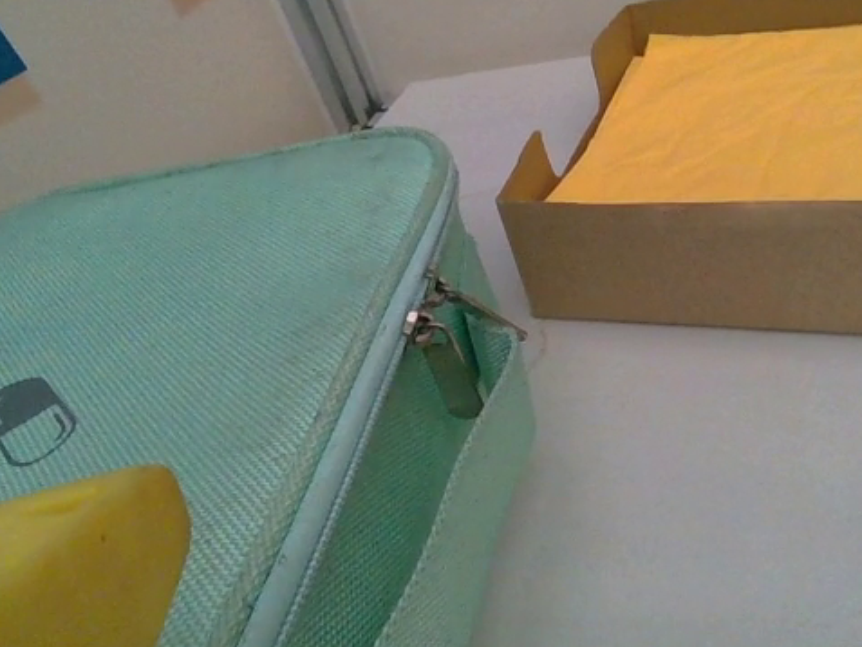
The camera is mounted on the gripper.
Q: Does the mint zip bag seen at <185, 382> appear on the left or right relative to the tool tip?
A: Left, I think.
Q: how much further forward from the gripper tips to the mint zip bag seen at <185, 382>
A: Estimated 0.074 meters.
